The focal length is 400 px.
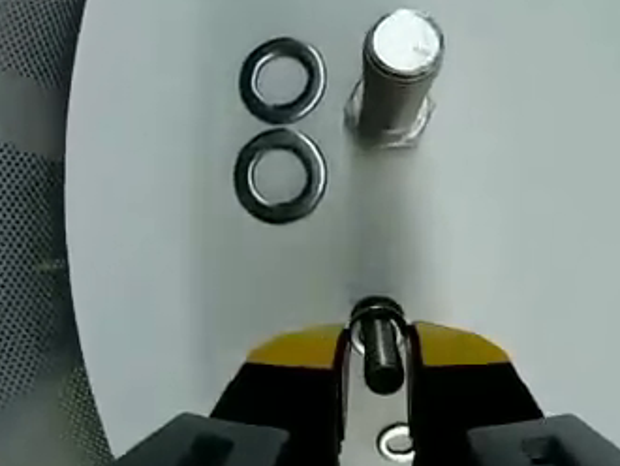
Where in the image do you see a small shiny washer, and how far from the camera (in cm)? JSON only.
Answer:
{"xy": [395, 442], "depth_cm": 15.2}

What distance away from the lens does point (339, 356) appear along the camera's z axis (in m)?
0.097

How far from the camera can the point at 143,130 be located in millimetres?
161

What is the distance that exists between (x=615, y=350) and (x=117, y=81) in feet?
0.863

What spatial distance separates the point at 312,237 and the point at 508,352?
93 mm

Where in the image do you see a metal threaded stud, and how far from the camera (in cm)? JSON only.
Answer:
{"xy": [397, 76], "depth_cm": 8.2}

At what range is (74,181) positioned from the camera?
0.549ft

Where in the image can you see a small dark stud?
[380, 346]

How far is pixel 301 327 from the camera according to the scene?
154 millimetres

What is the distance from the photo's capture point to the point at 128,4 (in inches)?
6.38

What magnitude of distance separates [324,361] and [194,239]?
0.087 m

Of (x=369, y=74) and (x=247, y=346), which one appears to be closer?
(x=369, y=74)

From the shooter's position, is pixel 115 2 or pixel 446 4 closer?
pixel 446 4

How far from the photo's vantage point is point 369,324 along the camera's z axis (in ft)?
0.430

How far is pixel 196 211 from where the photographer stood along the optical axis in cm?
15.8

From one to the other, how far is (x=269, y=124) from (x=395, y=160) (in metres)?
0.052

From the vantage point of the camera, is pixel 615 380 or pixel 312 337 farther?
pixel 615 380

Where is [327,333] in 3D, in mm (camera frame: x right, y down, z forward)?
(4, 28, 107)

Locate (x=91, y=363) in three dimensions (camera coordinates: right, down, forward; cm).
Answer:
(-10.9, 7.0, 16.9)

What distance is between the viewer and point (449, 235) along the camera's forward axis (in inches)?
5.71
